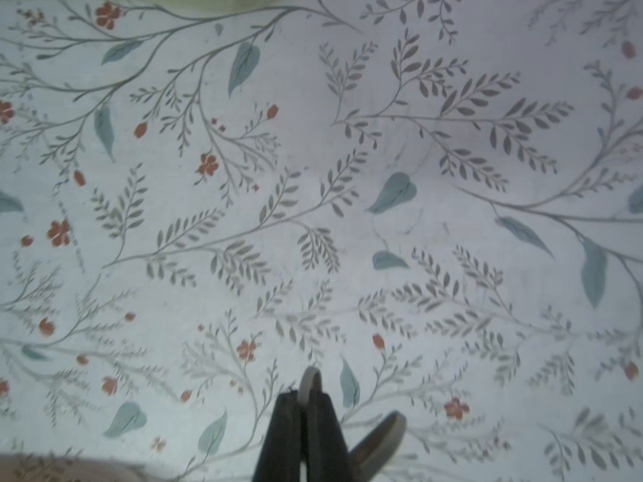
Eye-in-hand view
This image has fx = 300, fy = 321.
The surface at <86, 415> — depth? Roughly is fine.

196 millimeters

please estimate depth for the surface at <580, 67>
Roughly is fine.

186 millimeters

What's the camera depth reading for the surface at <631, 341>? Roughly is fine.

197 millimeters

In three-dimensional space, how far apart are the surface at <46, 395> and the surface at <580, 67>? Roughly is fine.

393 millimeters

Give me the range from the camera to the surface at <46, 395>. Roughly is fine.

195 millimeters

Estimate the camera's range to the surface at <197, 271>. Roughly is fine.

191 millimeters

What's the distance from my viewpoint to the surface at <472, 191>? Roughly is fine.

190 millimeters

